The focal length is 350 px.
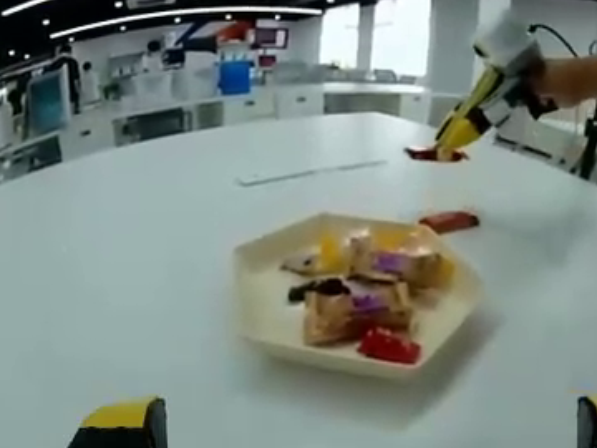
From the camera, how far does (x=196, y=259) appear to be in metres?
0.37

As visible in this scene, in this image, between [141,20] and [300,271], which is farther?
[141,20]

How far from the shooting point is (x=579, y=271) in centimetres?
30.9

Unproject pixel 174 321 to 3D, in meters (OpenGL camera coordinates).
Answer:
(-0.108, -0.079, -0.280)

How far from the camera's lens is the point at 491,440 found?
0.16 metres

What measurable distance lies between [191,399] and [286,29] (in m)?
5.90

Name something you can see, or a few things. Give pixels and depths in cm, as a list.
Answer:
- hexagonal beige tray (271,316): 27.4 cm
- long white power strip (284,176): 60.3 cm

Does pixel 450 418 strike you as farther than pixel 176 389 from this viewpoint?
No

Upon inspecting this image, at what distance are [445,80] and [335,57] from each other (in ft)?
8.34

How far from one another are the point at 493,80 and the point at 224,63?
7.784ft

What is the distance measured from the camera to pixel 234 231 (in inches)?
16.83

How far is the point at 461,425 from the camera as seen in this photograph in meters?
0.17

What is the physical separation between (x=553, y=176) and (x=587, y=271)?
0.46 m

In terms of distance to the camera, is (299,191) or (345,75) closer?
(299,191)

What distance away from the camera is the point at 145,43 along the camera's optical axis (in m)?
5.89

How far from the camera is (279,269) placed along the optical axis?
332 millimetres

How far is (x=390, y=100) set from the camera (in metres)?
3.07

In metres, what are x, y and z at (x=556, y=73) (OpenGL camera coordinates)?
(0.295, 0.192, -0.309)
